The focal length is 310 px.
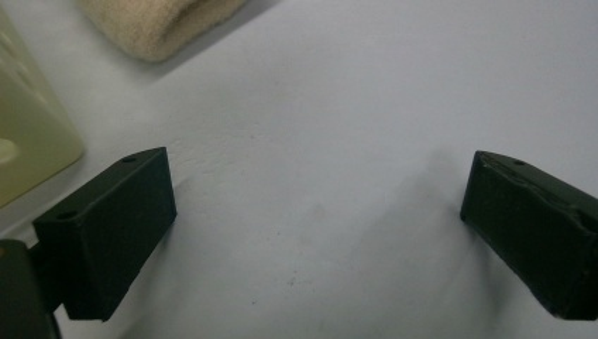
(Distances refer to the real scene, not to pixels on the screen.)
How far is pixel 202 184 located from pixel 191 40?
6.5cm

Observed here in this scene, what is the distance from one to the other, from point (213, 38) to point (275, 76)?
0.108 feet

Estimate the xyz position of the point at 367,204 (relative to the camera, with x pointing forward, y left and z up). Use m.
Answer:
(0.099, -0.022, -0.011)

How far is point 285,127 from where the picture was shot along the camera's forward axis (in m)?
0.110

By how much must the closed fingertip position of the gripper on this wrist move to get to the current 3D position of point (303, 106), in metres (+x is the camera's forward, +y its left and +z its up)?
(0.003, 0.008, 0.025)

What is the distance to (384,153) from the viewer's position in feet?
0.351

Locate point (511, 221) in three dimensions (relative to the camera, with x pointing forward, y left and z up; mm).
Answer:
(70, -49, -12)

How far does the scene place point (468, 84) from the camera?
121mm

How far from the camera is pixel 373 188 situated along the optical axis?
0.101 meters

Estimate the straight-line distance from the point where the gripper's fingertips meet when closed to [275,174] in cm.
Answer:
2.0

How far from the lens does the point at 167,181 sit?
8.4 cm

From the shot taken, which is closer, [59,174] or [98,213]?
[98,213]

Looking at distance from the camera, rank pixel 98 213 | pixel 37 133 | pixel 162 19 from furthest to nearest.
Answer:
pixel 162 19 → pixel 37 133 → pixel 98 213

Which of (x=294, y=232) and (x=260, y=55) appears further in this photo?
(x=260, y=55)

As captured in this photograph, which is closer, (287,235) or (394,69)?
(287,235)

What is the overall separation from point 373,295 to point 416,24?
0.114 m

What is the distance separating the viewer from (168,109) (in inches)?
4.43

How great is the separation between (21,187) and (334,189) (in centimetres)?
9.6

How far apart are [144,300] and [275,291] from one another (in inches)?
1.47

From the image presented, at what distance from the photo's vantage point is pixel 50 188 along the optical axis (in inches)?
3.92

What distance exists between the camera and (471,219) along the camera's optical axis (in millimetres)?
90

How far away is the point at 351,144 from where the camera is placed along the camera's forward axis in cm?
10.8

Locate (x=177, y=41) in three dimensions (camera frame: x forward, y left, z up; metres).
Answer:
(0.118, 0.047, 0.050)

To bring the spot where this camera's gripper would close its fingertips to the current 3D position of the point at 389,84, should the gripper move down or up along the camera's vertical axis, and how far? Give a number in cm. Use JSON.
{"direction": "up", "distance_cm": 3.6}

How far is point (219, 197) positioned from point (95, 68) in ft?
0.249

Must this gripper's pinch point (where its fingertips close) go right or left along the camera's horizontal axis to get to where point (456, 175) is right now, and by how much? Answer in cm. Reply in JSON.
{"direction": "right", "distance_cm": 4.4}

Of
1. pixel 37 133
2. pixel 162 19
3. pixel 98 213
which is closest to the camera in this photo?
pixel 98 213
